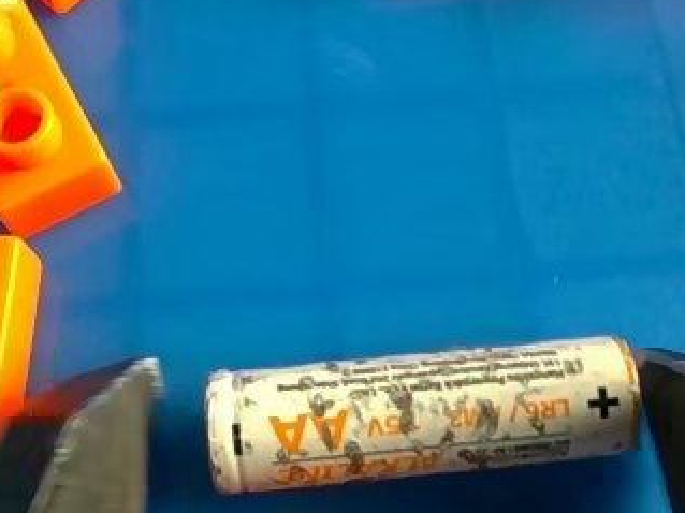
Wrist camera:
Tell me how far into the scene pixel column 41, row 376 sits, measured from the camera. Answer in a sentence.
Answer:
Pixel column 41, row 376 sits 107 mm from the camera.
depth from camera for pixel column 606, row 391
Answer in a sentence.
Answer:
Measured from the camera, pixel column 606, row 391 is 97 mm away.
Tell me the distance between the camera and pixel column 198, row 224. Answer in a sentence.
Answer:
Pixel column 198, row 224 lies at roughly 113 mm from the camera.
How far from the camera would you say pixel column 153, row 477 is? Answer in a sentence.
Answer:
The range from the camera to pixel column 153, row 477 is 103 mm.
